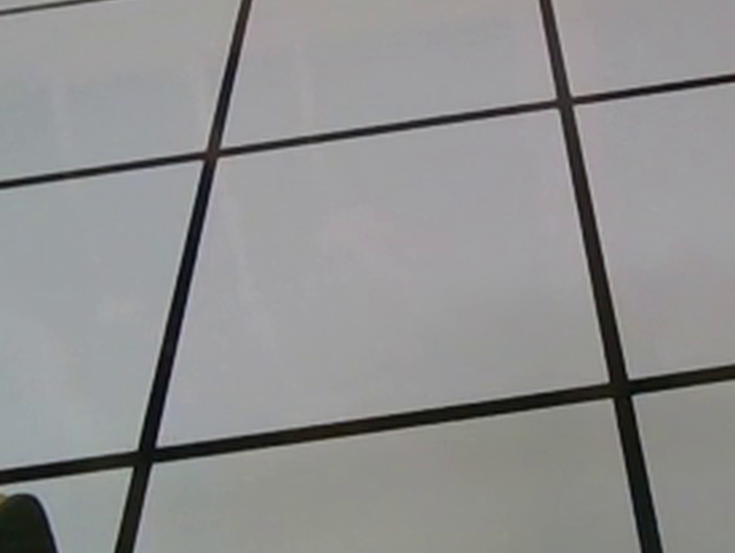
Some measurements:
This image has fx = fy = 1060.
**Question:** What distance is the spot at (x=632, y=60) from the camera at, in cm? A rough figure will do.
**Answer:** 30 centimeters

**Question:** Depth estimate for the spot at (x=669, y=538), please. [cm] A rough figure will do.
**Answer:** 19 centimeters

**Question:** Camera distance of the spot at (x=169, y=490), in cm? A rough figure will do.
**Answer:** 23 centimeters

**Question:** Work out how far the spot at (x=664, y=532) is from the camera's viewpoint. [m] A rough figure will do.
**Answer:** 0.19 meters

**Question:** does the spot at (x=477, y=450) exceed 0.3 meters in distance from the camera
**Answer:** no

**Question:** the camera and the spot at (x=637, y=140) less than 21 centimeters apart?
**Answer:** no

